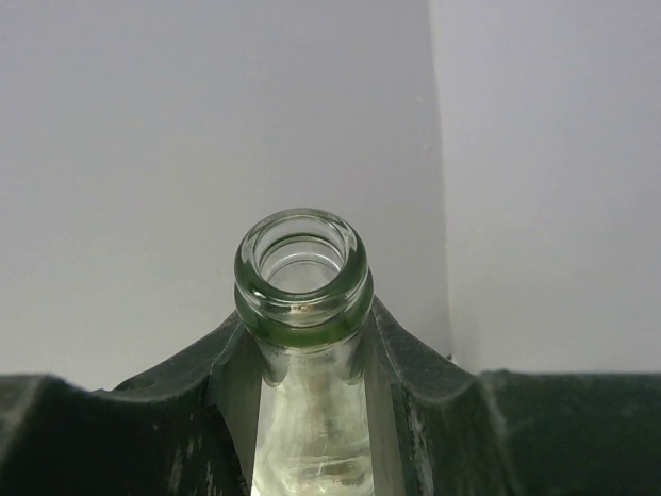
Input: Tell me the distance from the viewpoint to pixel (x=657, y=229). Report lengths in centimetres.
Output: around 21.9 centimetres
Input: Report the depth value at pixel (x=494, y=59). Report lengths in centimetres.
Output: around 27.9 centimetres
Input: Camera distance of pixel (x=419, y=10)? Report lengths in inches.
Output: around 12.1 inches
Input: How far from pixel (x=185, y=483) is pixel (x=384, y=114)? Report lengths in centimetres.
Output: around 31.9 centimetres
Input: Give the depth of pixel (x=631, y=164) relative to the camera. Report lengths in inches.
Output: around 8.6 inches
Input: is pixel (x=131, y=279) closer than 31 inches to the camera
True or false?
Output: true
